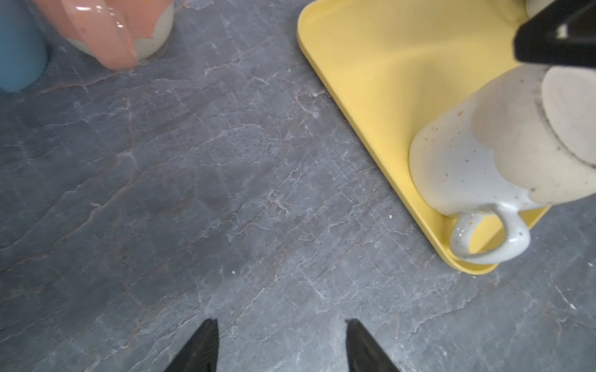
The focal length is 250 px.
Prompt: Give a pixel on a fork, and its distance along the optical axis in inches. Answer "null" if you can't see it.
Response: null

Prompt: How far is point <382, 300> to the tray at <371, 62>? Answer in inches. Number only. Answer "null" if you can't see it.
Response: 8.0

